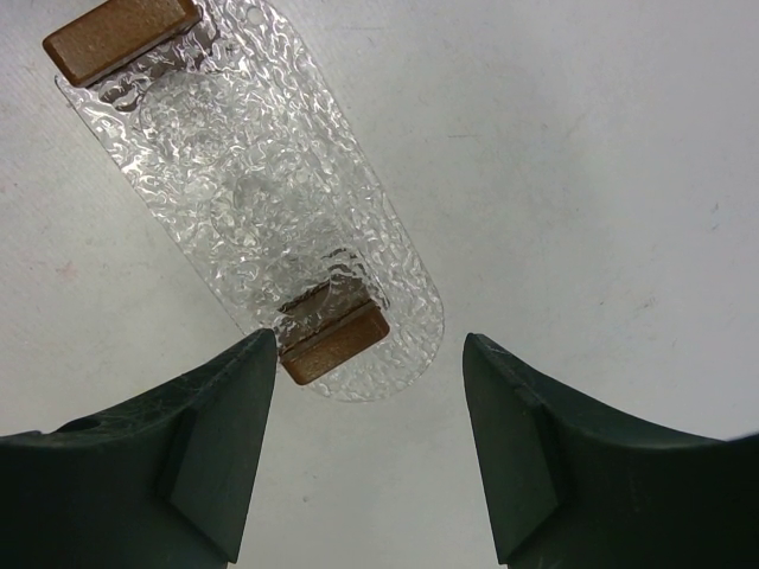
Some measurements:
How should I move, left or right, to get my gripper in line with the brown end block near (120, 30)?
left

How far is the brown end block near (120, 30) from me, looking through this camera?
approx. 18.2 centimetres

